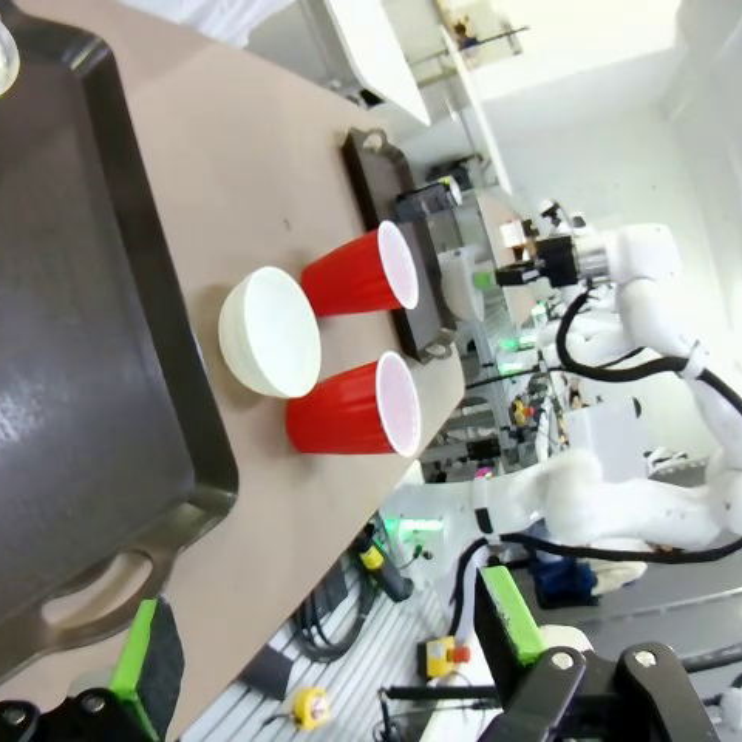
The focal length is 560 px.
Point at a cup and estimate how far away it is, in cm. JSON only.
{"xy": [365, 410], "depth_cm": 47.8}
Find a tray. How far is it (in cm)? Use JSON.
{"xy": [14, 421], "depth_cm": 28.4}
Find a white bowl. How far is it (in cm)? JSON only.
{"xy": [268, 331], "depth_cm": 46.6}
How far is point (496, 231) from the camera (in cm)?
237.2
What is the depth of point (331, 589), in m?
0.790
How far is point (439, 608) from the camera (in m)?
1.174
